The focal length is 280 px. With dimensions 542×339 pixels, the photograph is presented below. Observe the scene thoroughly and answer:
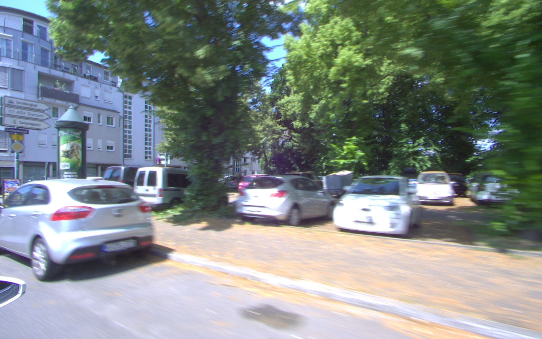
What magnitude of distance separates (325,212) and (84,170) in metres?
15.1

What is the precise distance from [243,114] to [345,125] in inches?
449

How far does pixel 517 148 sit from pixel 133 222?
7158 mm

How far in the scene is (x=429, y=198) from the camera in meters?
13.4

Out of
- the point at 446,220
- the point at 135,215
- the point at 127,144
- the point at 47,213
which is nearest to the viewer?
the point at 47,213

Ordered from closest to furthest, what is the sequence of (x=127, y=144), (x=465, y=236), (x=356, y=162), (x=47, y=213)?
(x=47, y=213) → (x=465, y=236) → (x=356, y=162) → (x=127, y=144)

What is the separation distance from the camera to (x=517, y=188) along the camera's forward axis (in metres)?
5.54

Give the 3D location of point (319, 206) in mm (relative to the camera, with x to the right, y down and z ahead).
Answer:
(1563, 982, 8918)

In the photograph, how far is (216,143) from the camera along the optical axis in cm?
932

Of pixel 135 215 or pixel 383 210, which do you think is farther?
pixel 383 210

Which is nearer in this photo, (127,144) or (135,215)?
(135,215)

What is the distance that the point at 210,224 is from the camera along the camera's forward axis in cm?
781

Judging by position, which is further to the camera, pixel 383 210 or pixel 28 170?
pixel 28 170

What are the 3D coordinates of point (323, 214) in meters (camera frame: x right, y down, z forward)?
(1.76, 1.28, 9.33)

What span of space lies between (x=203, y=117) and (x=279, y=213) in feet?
15.5

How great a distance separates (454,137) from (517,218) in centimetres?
3107

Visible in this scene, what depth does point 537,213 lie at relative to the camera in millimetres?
5367

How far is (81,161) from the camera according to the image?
16.5m

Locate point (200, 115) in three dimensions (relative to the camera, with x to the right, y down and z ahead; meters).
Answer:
(-2.40, -1.93, 9.38)

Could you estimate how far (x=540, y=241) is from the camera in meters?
5.39

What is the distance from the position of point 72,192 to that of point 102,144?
3234 cm

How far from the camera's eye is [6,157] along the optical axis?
2513 centimetres

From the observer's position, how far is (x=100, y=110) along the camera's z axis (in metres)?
31.4
